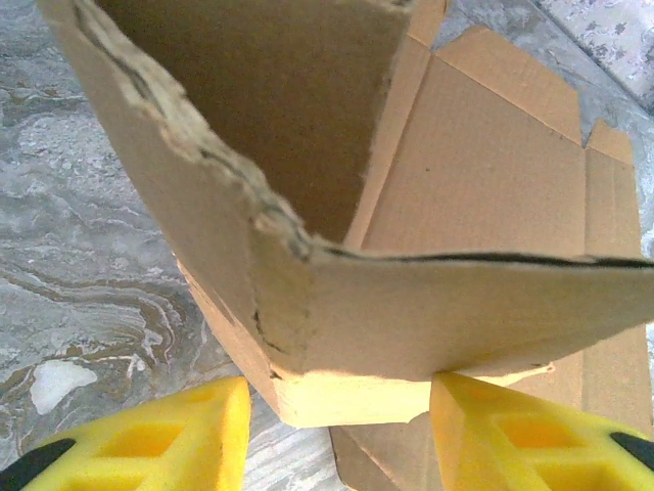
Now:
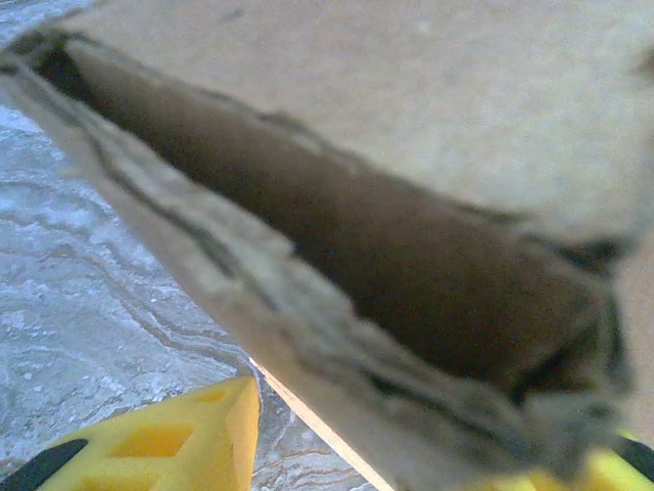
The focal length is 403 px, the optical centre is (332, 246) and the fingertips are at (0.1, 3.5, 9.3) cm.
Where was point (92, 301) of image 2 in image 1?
out of view
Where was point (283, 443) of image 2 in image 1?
[200, 361]
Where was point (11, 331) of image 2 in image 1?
out of view
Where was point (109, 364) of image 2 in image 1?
out of view
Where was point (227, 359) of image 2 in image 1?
[128, 302]
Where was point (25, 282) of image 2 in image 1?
out of view
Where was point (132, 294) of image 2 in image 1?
[2, 258]
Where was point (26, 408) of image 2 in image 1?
out of view
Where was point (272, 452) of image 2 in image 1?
[191, 371]
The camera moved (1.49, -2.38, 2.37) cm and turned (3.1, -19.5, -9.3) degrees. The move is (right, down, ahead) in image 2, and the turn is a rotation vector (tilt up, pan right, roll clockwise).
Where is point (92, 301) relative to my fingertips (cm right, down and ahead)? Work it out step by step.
Match in image 1: out of view, so can't triangulate
Depth ≈ 17.6 cm
Right of the camera = (x − centre x) × depth / focal length = (92 − 332) × 17.6 / 403 = -10.5 cm
Down from the camera = (y − centre y) × depth / focal length = (301 − 246) × 17.6 / 403 = 2.4 cm
From the fingertips = (right, down, depth) − fingertips = (-10.5, 2.4, 17.6) − (0.1, 3.5, 9.3) = (-10.6, -1.1, 8.3) cm
Would closing now pinch that exact spot? no
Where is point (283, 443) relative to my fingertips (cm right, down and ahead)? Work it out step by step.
Match in image 1: (200, 361)
Lens distortion: small
Corrected for the turn = (200, 361) rotated by (-3.1, 19.5, 9.3) degrees = (323, 367)
Parallax in y = 367 − 443 = -76 px
Pixels from centre = 367 − 246 = 121 px
Depth = (focal length × move down − pixels from centre × move ahead) / parallax = (403 × (-2.38) − 121 × 2.37) / (-76) = (-959.14 − 286.77) / (-76) = -1245.91 / (-76) = 16.4 cm
Right of the camera = (x − centre x) × depth / focal length = (283 − 332) × 16.4 / 403 = -2.0 cm
Down from the camera = (y − centre y) × depth / focal length = (443 − 246) × 16.4 / 403 = 8.0 cm
From the fingertips = (right, down, depth) − fingertips = (-2.0, 8.0, 16.4) − (0.1, 3.5, 9.3) = (-2.1, 4.5, 7.1) cm
Would closing now pinch that exact spot? no
